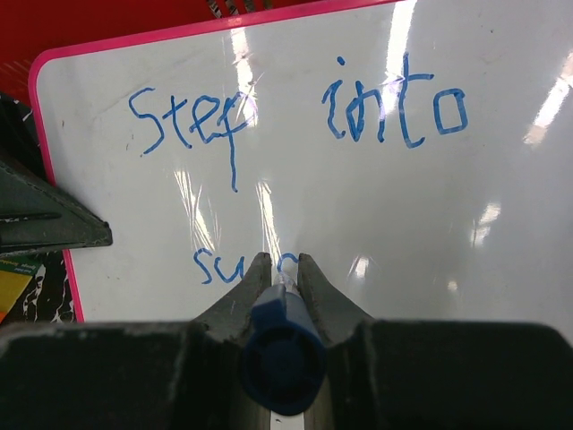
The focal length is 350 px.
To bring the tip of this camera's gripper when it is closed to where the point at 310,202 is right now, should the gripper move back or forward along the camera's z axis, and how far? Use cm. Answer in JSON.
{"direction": "forward", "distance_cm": 4.8}

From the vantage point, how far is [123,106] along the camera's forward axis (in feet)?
0.71

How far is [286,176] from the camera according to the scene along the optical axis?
198 millimetres

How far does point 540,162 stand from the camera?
16.1 centimetres

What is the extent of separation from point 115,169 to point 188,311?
106 millimetres

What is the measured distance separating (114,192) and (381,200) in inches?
6.89

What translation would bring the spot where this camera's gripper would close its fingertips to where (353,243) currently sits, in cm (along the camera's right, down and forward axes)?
(3.7, -0.6, 4.6)

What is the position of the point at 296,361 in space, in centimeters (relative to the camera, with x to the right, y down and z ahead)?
(0.1, 2.8, 6.9)

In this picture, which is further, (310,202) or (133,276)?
(133,276)

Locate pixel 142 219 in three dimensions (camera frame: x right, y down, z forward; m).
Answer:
(-0.099, 0.000, 0.234)

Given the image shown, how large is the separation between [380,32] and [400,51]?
1.4 cm

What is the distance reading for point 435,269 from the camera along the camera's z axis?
7.28 inches

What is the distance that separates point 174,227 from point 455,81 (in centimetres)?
18.0

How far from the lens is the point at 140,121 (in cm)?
21.7

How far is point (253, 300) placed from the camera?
0.312 ft

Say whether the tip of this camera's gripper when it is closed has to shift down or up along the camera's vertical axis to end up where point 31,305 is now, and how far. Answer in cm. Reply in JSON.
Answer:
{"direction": "down", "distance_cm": 7.4}

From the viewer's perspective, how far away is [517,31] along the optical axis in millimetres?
153

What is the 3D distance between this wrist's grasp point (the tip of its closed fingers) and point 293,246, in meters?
0.06

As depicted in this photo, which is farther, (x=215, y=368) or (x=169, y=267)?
(x=169, y=267)

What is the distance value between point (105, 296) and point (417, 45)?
0.26 meters

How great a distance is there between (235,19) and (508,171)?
6.26 inches

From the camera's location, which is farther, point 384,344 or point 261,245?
point 261,245

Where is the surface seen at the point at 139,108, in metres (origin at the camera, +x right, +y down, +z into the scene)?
(-0.093, -0.068, 0.215)

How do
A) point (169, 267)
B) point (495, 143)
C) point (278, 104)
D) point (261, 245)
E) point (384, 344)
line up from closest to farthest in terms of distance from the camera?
point (384, 344) → point (495, 143) → point (278, 104) → point (261, 245) → point (169, 267)

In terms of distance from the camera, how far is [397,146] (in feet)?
0.58

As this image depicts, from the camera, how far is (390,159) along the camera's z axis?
0.18 meters

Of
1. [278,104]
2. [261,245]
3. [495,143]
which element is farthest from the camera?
[261,245]
